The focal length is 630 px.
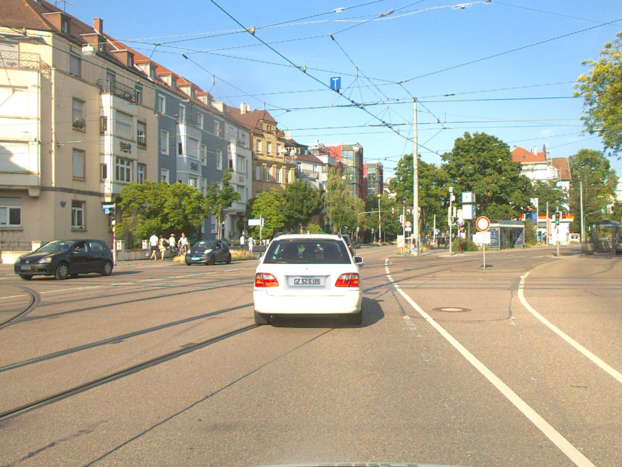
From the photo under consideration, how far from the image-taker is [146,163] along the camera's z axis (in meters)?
53.5

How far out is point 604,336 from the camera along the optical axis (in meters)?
9.32

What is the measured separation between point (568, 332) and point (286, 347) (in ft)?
14.8

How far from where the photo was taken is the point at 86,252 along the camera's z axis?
79.1ft

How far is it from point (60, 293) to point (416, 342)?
39.6 feet

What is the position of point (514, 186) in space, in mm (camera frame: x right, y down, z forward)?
(25321, -5498, 77231)

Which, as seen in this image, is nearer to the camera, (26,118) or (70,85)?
(26,118)

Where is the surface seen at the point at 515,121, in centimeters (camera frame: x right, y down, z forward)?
(717, -375, 2175)

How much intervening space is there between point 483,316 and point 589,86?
26768 millimetres

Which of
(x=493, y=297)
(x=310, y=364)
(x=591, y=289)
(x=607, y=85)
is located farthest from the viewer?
(x=607, y=85)

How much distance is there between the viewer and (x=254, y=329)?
9.95 m

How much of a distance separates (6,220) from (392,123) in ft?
112

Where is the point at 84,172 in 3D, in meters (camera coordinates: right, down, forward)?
(-15.96, -4.11, 44.97)

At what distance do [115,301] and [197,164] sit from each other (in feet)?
156

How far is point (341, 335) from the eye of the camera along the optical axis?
31.1 feet

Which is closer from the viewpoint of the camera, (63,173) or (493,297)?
(493,297)

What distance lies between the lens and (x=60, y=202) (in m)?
42.3

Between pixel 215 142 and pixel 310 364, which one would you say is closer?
pixel 310 364

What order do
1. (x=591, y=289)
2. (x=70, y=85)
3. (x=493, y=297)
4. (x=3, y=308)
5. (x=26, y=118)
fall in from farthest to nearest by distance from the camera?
(x=70, y=85), (x=26, y=118), (x=591, y=289), (x=493, y=297), (x=3, y=308)

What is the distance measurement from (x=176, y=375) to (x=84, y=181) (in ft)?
134

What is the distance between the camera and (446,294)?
15343 mm

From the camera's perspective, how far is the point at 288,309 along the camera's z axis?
9111 mm

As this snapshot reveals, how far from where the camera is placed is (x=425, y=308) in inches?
501
